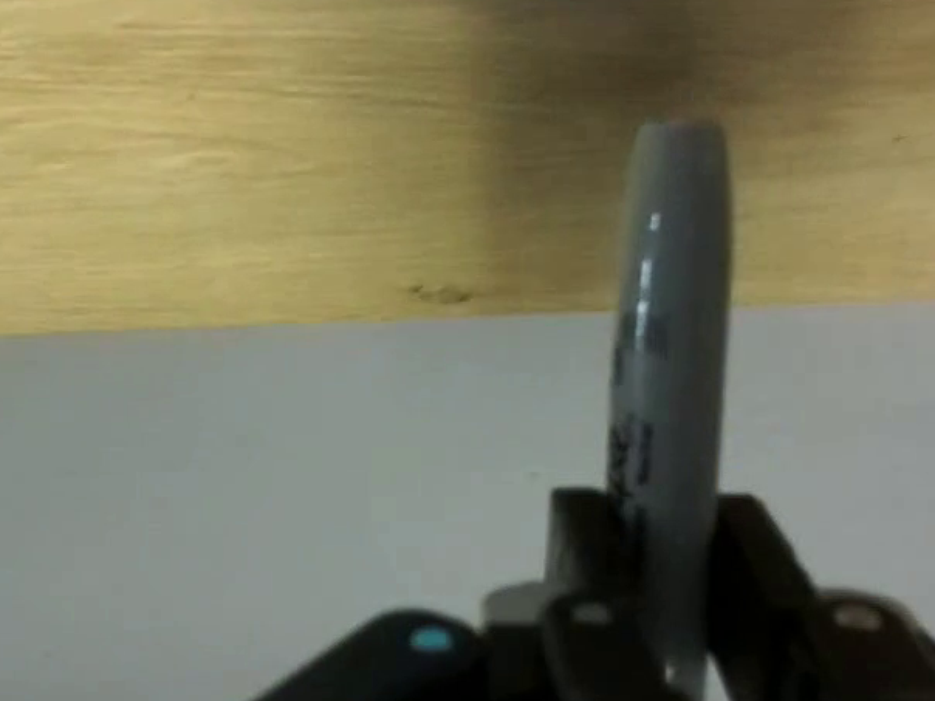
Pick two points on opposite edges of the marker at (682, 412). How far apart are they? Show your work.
Actual span ~ 1.5 cm
Edges: (611, 408), (722, 415)
Span in pixels = sqrt((722 - 611)**2 + (415 - 408)**2) = 111 px
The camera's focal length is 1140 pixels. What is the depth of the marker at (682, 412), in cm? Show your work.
Distance = focal length * actual span / span in pixels = 1140 * 1.5 / 111 = 15.4 cm
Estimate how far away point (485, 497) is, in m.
0.793
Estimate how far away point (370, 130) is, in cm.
38.0
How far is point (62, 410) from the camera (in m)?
0.888
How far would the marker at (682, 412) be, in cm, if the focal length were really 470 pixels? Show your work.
Distance = focal length * actual span / span in pixels = 470 * 1.5 / 111 = 6.4 cm
